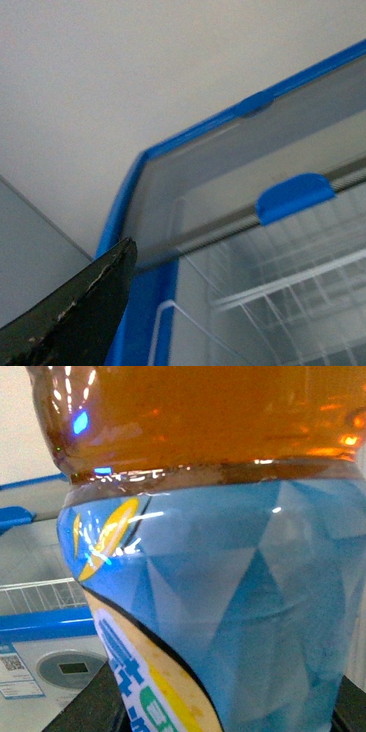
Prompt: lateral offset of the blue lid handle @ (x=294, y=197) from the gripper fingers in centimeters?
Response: Centering the tool tip on the blue lid handle @ (x=294, y=197) calls for a sideways translation of 5.6 cm right.

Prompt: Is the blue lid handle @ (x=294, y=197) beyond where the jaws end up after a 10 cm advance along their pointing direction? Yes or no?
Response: yes

